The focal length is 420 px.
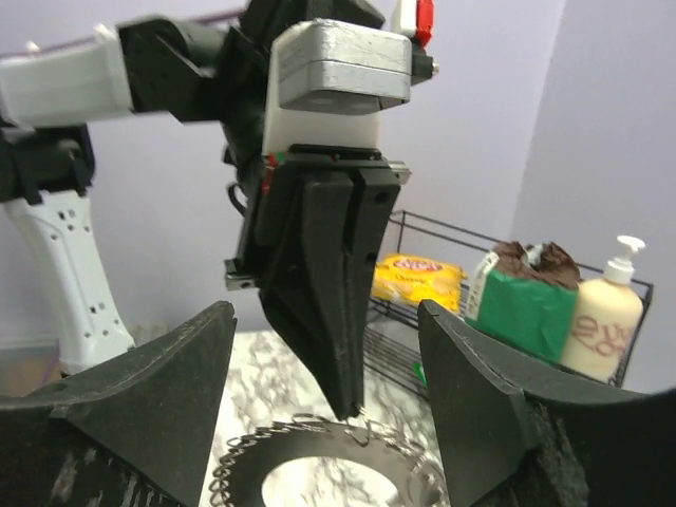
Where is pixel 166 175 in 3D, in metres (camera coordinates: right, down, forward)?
(-0.293, -0.134, 0.693)

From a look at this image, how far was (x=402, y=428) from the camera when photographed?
2.046 ft

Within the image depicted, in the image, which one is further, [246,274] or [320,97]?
[246,274]

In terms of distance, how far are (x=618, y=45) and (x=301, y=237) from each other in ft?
2.574

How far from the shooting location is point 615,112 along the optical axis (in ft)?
2.304

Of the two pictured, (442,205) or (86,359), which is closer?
(86,359)

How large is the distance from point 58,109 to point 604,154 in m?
0.799

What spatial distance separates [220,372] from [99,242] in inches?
26.94

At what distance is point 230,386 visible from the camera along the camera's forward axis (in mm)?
669

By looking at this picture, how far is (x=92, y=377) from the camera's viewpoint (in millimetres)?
83

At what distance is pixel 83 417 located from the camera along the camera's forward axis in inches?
2.44

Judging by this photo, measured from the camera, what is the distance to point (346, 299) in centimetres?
20.5

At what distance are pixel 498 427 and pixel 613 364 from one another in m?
0.566

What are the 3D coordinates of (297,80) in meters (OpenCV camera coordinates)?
(-0.017, -0.067, 0.158)

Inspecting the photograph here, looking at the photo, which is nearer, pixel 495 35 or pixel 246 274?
pixel 246 274

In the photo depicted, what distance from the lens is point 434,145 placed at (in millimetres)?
816

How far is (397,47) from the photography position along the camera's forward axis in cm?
14.9

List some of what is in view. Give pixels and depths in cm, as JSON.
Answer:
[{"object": "silver-and-white block", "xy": [338, 69], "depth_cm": 14.3}]
